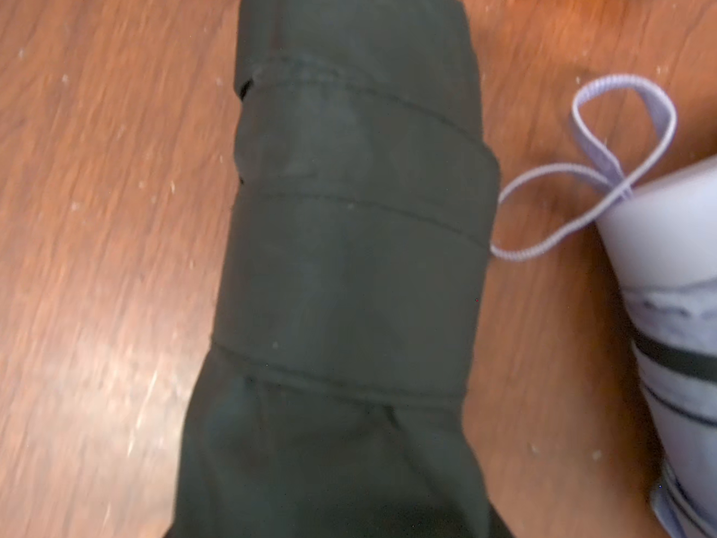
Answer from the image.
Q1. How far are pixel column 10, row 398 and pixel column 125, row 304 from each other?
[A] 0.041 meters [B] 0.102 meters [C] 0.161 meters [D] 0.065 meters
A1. [A] 0.041 meters

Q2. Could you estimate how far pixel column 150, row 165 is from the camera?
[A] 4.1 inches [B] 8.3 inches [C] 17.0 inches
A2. [A] 4.1 inches

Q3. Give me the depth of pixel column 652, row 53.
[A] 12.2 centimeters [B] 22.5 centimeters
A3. [A] 12.2 centimeters

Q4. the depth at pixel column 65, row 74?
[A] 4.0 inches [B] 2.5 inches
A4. [A] 4.0 inches

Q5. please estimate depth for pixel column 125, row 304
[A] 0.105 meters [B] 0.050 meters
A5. [A] 0.105 meters

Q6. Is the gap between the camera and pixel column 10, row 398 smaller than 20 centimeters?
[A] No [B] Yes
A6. [B] Yes

